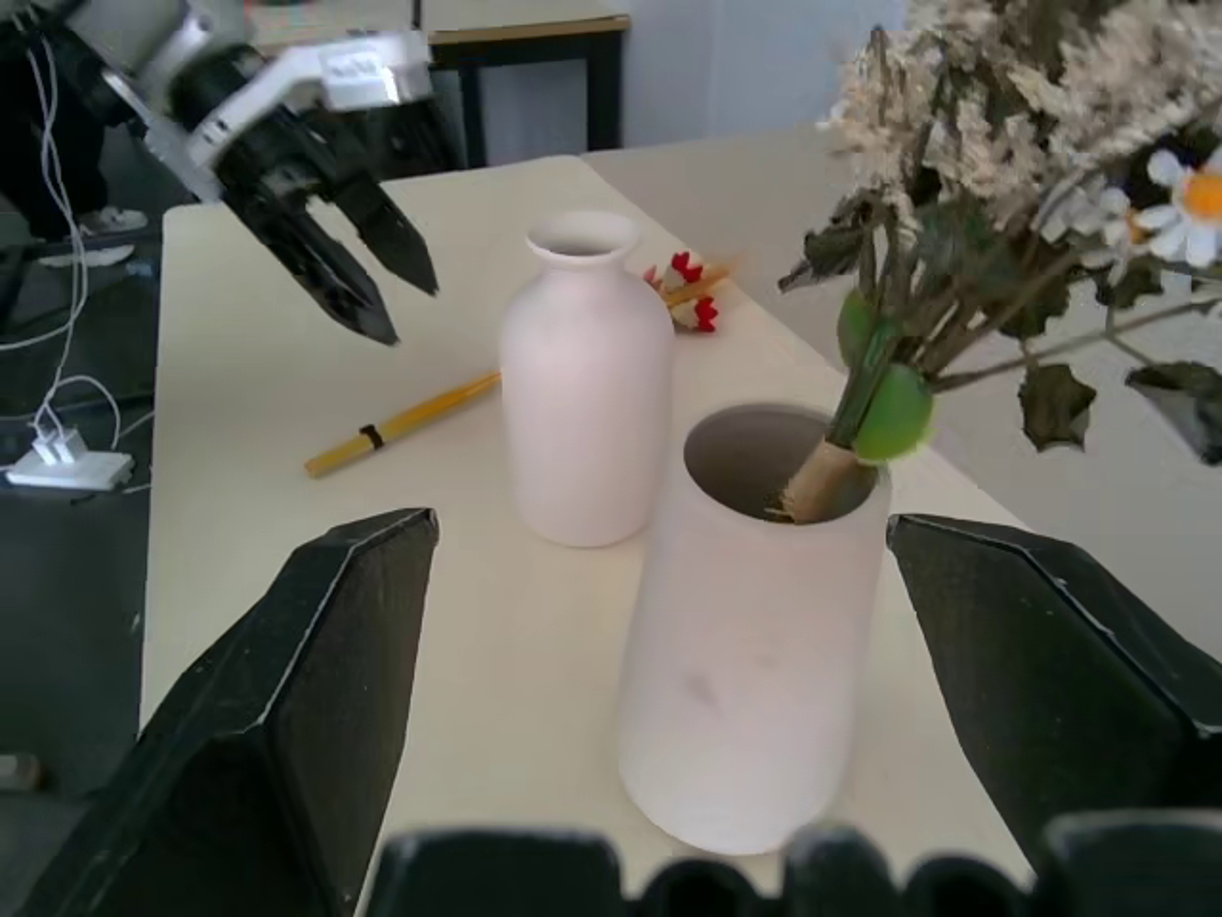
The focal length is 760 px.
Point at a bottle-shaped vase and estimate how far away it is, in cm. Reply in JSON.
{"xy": [585, 381], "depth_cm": 30.5}
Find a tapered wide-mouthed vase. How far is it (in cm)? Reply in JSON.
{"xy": [747, 650], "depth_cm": 19.9}
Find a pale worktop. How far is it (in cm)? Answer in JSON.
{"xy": [251, 381], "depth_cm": 46.6}
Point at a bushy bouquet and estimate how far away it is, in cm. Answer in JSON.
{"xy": [1032, 172], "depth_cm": 13.5}
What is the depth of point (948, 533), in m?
0.09
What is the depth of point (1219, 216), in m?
0.13
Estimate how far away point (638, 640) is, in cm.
23.5
